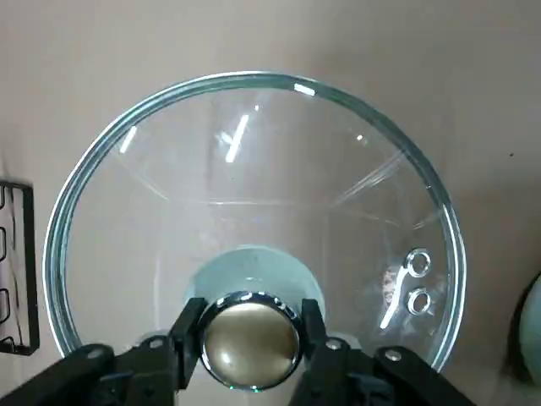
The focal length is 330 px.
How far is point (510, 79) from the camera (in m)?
0.33
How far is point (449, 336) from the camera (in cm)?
19.7
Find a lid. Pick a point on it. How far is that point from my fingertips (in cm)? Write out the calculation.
Where the fingertips would meet: at (254, 314), depth ~ 15.6 cm
Lid: at (228, 161), depth ~ 36.1 cm
Forward = object depth - fingertip depth = 36.1 - 15.6 = 20.5 cm
Right of the fingertips ~ -3.9 cm
Down from the fingertips ~ -10.2 cm
Total distance = sqrt(forward**2 + right**2 + down**2) = sqrt(20.5**2 + (-3.9)**2 + (-10.2)**2) = 23.2 cm
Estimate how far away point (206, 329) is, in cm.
12.6
